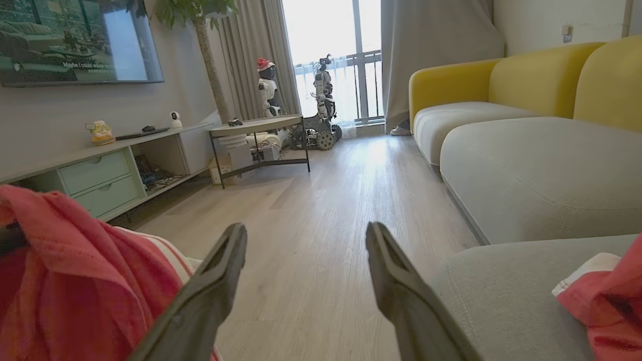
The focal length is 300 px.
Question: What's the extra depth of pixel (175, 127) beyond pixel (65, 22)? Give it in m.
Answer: 0.71

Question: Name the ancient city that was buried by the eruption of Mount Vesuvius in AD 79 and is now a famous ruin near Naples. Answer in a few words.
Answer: The Roman city of Pompeii

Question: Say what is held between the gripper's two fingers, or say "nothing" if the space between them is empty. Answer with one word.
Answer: Nothing

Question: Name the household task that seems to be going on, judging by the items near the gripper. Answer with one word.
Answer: Tidying

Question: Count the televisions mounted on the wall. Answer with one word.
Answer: One

